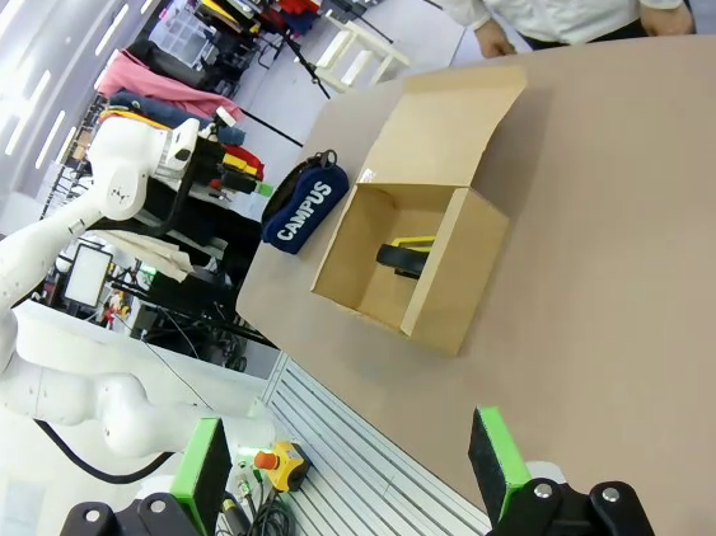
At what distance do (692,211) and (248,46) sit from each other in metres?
7.181

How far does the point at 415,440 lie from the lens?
0.533 meters

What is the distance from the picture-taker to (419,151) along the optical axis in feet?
2.018

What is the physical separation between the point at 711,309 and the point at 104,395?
3.216 feet

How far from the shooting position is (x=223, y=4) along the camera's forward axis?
4.243 metres

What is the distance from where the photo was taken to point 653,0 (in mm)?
495

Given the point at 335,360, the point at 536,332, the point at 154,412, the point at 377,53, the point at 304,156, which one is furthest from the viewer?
the point at 377,53

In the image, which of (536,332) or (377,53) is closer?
(536,332)

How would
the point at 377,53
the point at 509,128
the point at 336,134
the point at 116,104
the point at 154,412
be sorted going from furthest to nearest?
the point at 377,53 > the point at 116,104 > the point at 336,134 > the point at 154,412 > the point at 509,128

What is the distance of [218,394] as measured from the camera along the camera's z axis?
2.036 m

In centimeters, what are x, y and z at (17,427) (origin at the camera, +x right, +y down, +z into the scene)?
(-139.0, 63.6, 143.1)

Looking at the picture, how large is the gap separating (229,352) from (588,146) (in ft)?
10.719

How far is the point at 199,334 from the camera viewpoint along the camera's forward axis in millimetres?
3423

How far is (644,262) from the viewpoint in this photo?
390 mm

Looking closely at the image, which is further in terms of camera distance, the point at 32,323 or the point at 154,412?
the point at 32,323

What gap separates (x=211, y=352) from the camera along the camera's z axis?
342.2 cm

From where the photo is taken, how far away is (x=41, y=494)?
1.539 metres

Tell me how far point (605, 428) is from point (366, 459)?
50.0cm

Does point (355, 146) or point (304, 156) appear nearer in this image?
point (355, 146)

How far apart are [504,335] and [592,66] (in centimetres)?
37.5

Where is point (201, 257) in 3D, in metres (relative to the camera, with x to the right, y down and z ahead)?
(-0.758, -0.057, 2.152)

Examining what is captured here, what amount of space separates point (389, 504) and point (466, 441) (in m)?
0.296

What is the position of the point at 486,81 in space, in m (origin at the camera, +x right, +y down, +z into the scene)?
(0.181, -0.263, 0.597)
